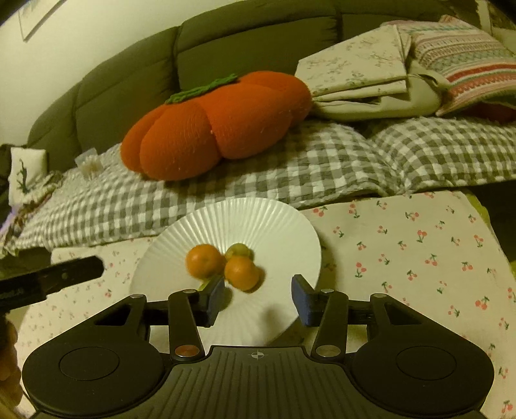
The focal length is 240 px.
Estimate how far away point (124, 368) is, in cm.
4.5
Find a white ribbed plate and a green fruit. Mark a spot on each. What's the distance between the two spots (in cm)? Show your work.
White ribbed plate: pixel (283, 240), depth ≈ 25.9 cm
Green fruit: pixel (239, 249), depth ≈ 27.1 cm
Gap across the image ≈ 5.0 cm
Depth gap = 27.1 - 25.9 = 1.2 cm
Straight-line distance = √(gap across the image² + depth gap²) = √(5.0² + 1.2²) = 5.1 cm
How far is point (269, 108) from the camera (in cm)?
30.4
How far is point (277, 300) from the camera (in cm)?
21.0
